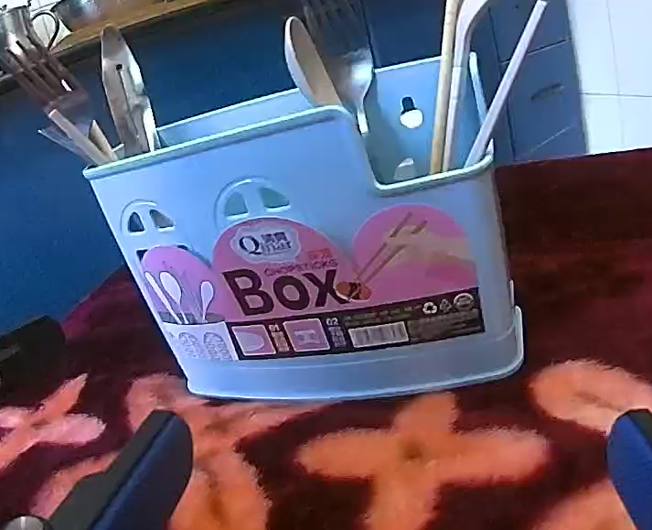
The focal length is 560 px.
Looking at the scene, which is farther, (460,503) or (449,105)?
(449,105)

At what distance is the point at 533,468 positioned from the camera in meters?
0.191

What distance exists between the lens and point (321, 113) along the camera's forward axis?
0.682 ft

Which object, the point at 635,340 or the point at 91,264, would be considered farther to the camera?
the point at 91,264

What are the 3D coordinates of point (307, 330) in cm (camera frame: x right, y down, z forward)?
(-0.9, 3.1, 26.3)

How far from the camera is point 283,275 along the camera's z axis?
24.8cm

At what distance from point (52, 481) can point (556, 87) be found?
4.794 ft

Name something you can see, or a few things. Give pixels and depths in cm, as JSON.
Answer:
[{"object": "brown fork", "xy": [40, 75], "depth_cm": 24.3}, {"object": "metal spoon", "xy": [122, 84], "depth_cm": 29.4}, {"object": "light blue utensil box", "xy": [305, 249], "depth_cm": 23.8}]

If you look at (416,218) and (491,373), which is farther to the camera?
(491,373)

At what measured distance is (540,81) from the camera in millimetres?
1305

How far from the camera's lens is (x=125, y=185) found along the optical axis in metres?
0.256

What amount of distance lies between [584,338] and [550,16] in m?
1.324

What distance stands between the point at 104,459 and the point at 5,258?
0.481 metres

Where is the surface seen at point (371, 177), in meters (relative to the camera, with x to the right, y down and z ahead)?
(0.018, -0.034, 0.218)

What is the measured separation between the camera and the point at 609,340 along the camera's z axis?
248 mm

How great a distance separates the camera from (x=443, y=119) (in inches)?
9.58

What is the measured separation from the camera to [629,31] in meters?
1.252

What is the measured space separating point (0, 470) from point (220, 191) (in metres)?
0.211
